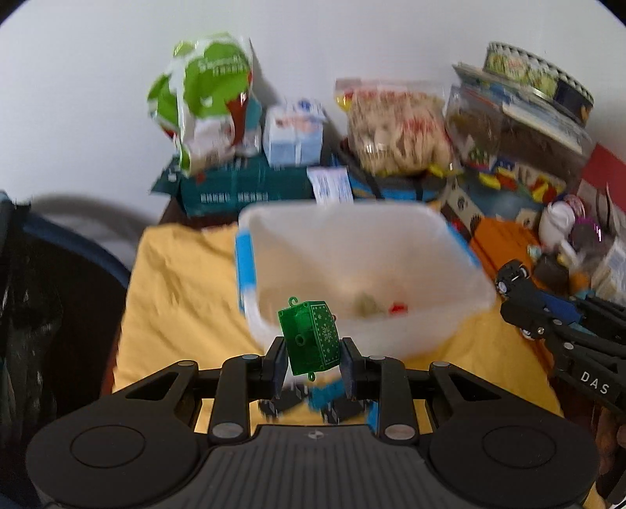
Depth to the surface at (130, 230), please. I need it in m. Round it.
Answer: Roughly 0.78 meters.
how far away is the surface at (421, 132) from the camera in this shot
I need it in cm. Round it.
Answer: About 50 centimeters from the camera.
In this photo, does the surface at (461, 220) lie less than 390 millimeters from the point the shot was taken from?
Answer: no
